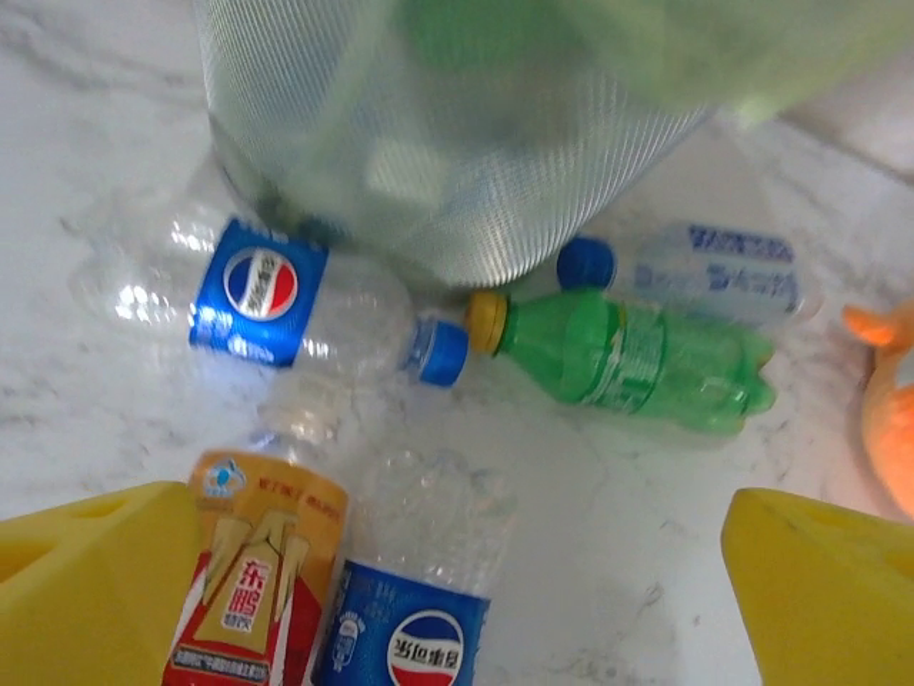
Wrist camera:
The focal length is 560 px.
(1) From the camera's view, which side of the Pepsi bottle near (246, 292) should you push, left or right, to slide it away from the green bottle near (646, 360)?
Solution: Right
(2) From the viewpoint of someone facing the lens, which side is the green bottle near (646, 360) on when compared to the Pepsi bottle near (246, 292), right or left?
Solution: Left
